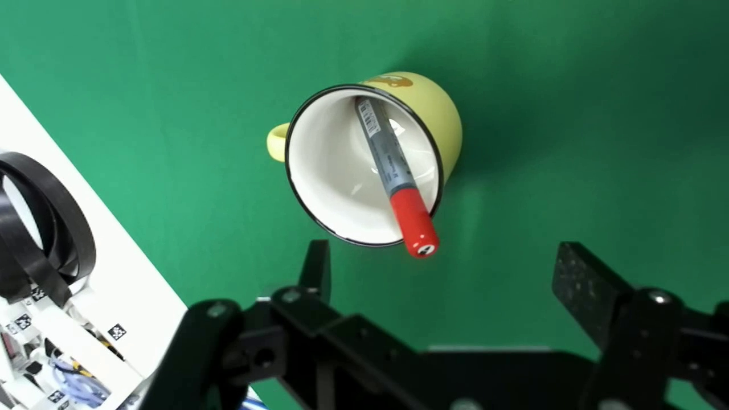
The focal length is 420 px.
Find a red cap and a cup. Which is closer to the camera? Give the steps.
Red cap: at (406, 201), depth ≈ 22.4 cm
Cup: at (317, 143), depth ≈ 26.0 cm
Comparison: 22.4 < 26.0
Closer to the camera: red cap
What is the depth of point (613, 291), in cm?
12.5
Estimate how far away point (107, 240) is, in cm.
55.5
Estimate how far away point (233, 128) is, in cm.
36.8
